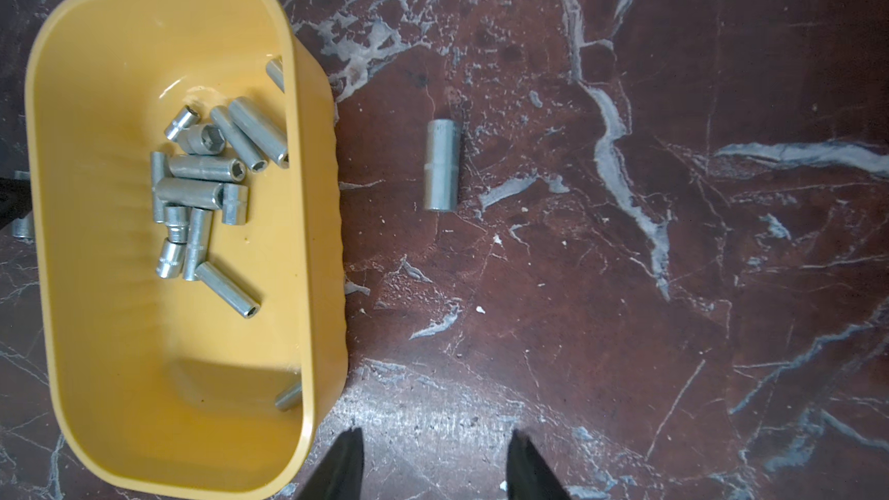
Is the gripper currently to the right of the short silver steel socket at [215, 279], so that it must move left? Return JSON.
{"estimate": true}
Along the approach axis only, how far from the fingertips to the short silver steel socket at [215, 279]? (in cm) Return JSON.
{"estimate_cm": 13.6}
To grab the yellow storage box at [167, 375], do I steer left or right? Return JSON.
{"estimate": "left"}
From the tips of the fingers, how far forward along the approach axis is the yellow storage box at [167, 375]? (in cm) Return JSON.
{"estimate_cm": 11.9}
